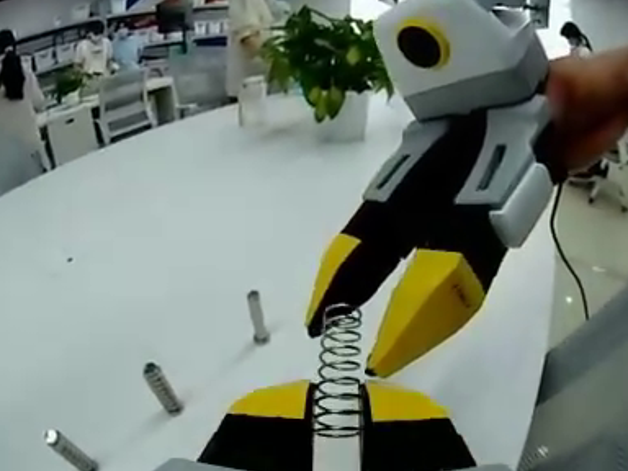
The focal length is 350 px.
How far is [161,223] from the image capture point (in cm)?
51.4

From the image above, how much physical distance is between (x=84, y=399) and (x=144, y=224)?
0.323 m

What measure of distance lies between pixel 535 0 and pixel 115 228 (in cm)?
304.0

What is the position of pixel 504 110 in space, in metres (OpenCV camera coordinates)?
(0.086, -0.057, 0.133)

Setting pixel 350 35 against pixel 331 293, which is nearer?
pixel 331 293

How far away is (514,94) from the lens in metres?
0.124

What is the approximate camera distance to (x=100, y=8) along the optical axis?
3.740 m

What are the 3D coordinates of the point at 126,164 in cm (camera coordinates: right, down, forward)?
(-48.8, -17.8, 78.9)

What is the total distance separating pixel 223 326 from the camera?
0.333m

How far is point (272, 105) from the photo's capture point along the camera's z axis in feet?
4.178

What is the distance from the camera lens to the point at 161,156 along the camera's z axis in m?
0.817

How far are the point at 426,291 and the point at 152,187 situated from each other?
0.656m

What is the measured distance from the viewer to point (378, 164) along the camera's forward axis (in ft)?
2.259

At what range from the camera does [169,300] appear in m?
0.365

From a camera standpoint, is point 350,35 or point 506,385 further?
point 350,35

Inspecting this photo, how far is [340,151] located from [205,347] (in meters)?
0.569

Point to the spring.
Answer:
[340, 347]

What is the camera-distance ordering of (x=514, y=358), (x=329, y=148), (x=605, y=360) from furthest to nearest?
(x=329, y=148) > (x=514, y=358) > (x=605, y=360)
